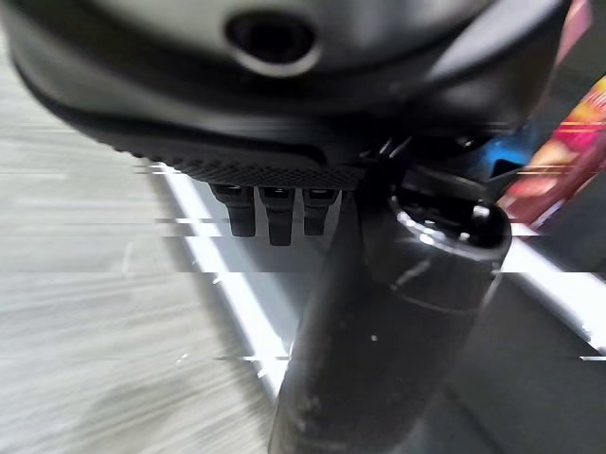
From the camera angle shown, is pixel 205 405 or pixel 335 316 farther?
pixel 205 405

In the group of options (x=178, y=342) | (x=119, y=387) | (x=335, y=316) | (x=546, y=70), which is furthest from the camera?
(x=178, y=342)

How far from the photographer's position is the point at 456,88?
47 millimetres

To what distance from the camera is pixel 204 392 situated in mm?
538

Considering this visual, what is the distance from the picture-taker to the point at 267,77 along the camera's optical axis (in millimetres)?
46

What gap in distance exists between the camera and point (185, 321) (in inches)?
24.31

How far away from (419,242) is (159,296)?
0.701m

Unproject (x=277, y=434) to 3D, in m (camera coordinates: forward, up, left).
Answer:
(0.095, -0.065, 0.013)

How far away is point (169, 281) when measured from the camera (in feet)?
2.178

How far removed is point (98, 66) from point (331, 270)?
57 millimetres

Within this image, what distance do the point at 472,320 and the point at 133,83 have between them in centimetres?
7.8

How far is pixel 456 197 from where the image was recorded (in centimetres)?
6.4

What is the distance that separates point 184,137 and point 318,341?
0.182 feet

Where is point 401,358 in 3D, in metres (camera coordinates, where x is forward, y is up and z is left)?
(0.067, -0.028, -0.020)

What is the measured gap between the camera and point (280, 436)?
0.092 meters

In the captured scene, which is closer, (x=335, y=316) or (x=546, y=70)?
(x=546, y=70)

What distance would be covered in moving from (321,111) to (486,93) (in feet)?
0.090

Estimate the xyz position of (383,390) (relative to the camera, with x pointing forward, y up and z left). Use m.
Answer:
(0.072, -0.038, -0.016)

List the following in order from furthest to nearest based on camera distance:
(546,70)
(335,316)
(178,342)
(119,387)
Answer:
(178,342) → (119,387) → (335,316) → (546,70)

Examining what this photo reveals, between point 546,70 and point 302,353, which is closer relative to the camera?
point 546,70

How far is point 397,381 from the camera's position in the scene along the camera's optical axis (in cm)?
7.0

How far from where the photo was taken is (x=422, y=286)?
0.193 ft

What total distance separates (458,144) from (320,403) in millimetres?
72
